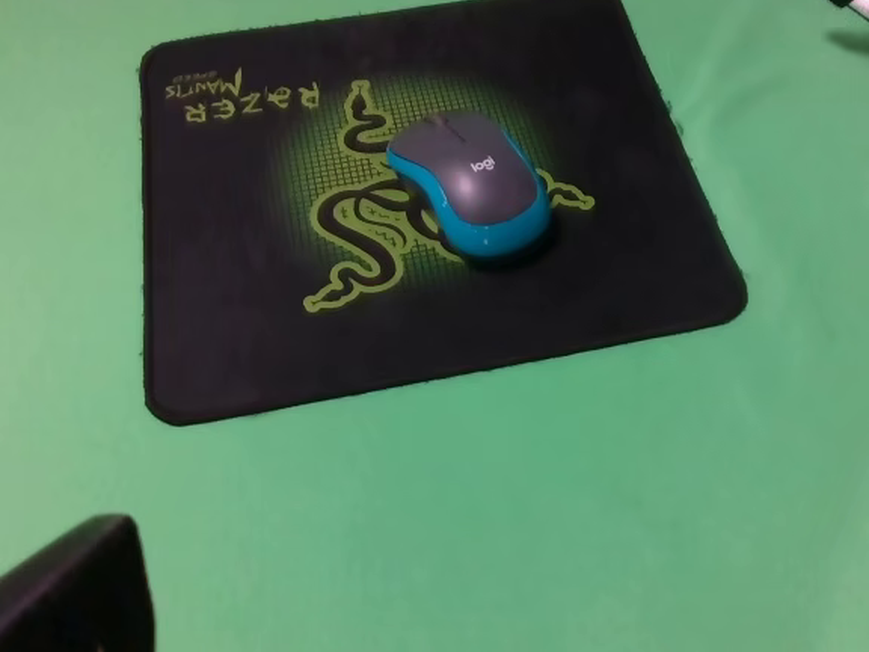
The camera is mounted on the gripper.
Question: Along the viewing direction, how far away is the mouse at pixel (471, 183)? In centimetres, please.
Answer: roughly 41.7 centimetres

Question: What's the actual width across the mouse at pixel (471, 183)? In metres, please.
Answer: roughly 0.051 metres

